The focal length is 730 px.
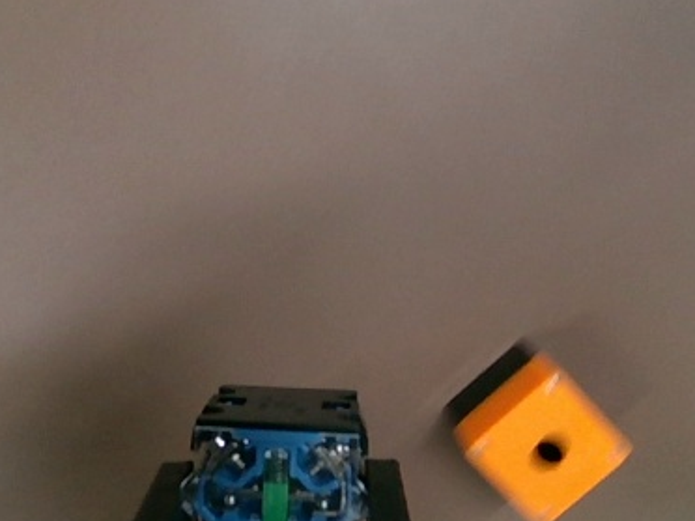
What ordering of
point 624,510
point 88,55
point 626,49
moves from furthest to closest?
point 624,510 > point 626,49 > point 88,55

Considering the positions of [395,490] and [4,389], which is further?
[4,389]

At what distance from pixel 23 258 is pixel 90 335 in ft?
0.21

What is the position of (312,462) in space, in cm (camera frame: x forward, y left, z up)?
(14.0, 0.7, -3.9)

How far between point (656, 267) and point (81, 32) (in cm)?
40.0

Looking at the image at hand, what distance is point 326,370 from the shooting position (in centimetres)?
48.6

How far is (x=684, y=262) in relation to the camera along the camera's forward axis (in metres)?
0.49

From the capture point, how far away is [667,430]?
524mm

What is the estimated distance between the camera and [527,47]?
45.0 cm

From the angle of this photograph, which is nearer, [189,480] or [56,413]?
[189,480]

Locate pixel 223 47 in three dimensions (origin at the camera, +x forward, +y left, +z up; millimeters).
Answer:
(431, 75, 129)

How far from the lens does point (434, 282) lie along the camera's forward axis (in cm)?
47.9

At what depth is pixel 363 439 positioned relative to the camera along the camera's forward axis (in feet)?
0.49

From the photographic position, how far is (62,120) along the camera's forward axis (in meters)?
0.43

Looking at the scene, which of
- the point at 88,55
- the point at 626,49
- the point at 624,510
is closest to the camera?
the point at 88,55

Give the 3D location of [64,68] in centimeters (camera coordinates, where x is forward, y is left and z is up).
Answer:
(42.4, 17.0, 11.6)

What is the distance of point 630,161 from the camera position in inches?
18.66

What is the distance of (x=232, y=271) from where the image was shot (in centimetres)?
46.4

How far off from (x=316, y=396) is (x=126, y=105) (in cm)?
32.4

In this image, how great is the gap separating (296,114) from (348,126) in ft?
0.11

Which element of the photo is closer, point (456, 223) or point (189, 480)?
point (189, 480)

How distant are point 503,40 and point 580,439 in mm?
251

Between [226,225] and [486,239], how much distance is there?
16.9cm
